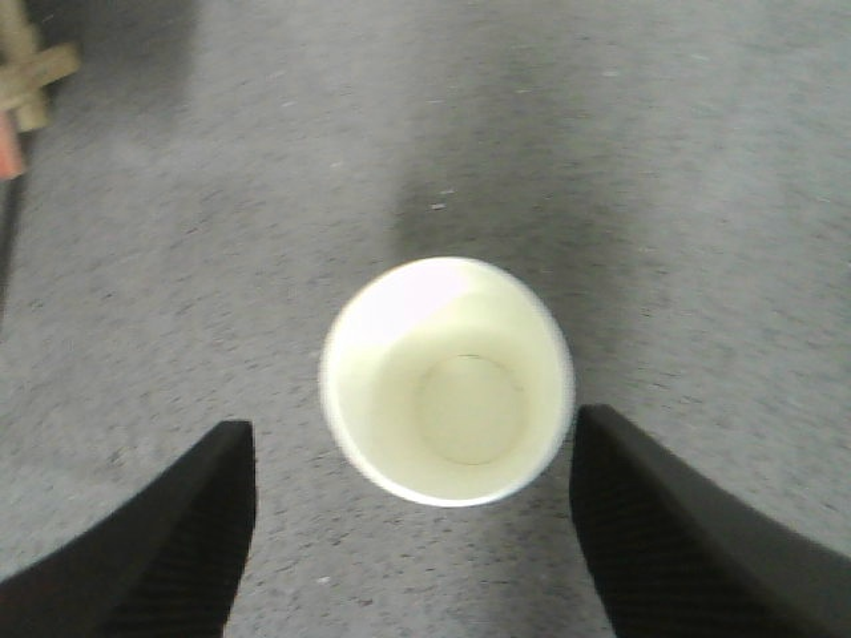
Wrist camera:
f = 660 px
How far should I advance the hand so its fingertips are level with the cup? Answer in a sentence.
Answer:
The gripper's remaining advance to be level with the cup is 21.3 cm.
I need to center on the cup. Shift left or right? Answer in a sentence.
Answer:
Compared with the jaws, the cup is off to the right.
